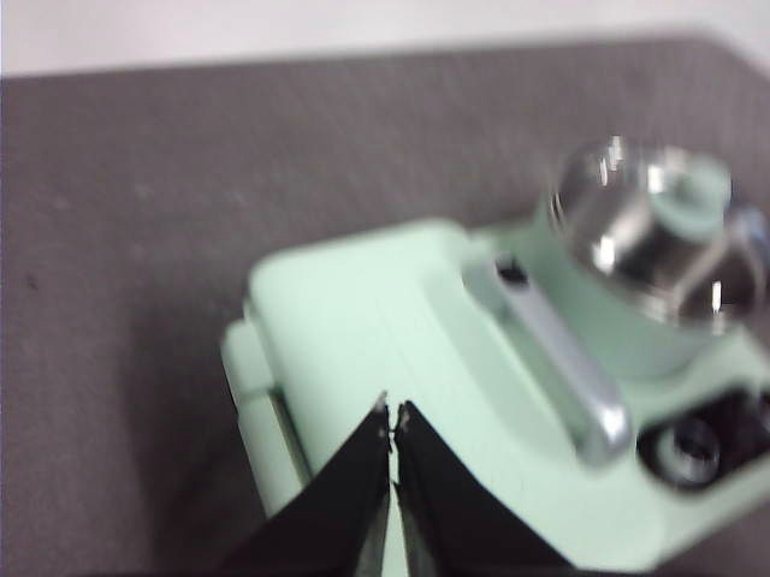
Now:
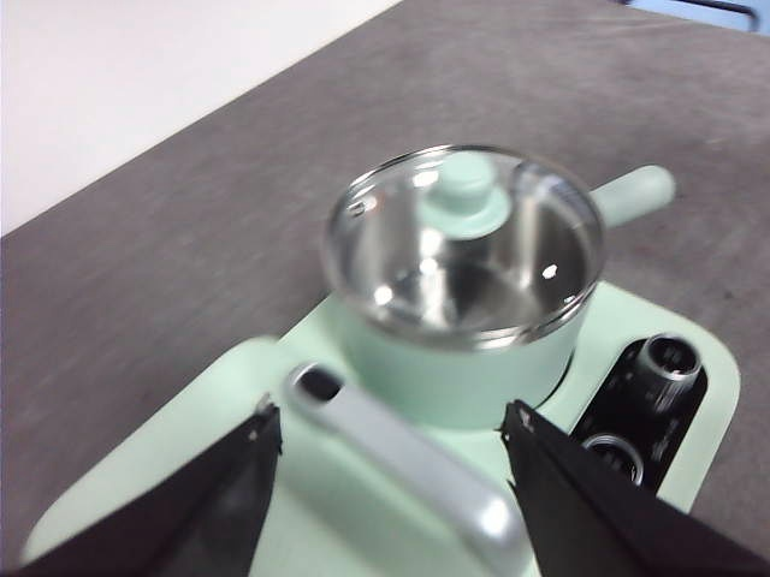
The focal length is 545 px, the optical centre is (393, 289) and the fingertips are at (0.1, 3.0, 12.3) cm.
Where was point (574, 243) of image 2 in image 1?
[747, 281]
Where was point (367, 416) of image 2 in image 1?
[543, 315]
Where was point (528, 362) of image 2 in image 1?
[667, 344]
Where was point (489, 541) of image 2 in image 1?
[602, 434]
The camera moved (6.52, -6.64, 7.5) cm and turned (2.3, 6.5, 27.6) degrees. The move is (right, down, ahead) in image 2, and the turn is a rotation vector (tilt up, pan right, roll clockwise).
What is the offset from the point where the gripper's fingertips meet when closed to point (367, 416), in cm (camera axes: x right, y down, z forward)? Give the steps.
Same point in image 1: (543, 315)
Lens distortion: small
Without the rotation = (543, 315) rotated by (-2.3, -6.5, -27.6) degrees = (481, 279)
Shift in y = 279 − 416 = -137 px
Pixels from centre = 279 − 289 = -10 px
Depth = (focal length × move down − pixels from centre × move ahead) ÷ shift = (545 × (-6.64) − (-10) × 7.5) ÷ (-137) = (-3618.8 − (-75)) ÷ (-137) = -3543.8 ÷ (-137) = 25.9 cm
Right of the camera = (x − centre x) × depth ÷ focal length = (367 − 393) × 25.9 ÷ 545 = -1.2 cm
Down from the camera = (y − centre y) × depth ÷ focal length = (416 − 289) × 25.9 ÷ 545 = 6.0 cm
From the fingertips = (right, down, depth) − fingertips = (-1.2, 6.0, 25.9) − (0.1, 3.0, 12.3) = (-1.3, 3.0, 13.6) cm
Between the fingers? no
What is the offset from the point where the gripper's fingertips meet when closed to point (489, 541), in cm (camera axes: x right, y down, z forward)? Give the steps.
Same point in image 1: (602, 434)
Lens distortion: small
Without the rotation = (602, 434) rotated by (-2.3, -6.5, -27.6) degrees = (583, 355)
Shift in y = 355 − 541 = -186 px
Pixels from centre = 355 − 289 = 66 px
Depth = (focal length × move down − pixels from centre × move ahead) ÷ shift = (545 × (-6.64) − 66 × 7.5) ÷ (-186) = (-3618.8 − 495) ÷ (-186) = -4113.8 ÷ (-186) = 22.1 cm
Right of the camera = (x − centre x) × depth ÷ focal length = (489 − 393) × 22.1 ÷ 545 = 3.9 cm
Down from the camera = (y − centre y) × depth ÷ focal length = (541 − 289) × 22.1 ÷ 545 = 10.2 cm
From the fingertips = (right, down, depth) − fingertips = (3.9, 10.2, 22.1) − (0.1, 3.0, 12.3) = (3.8, 7.2, 9.8) cm
Between the fingers? no
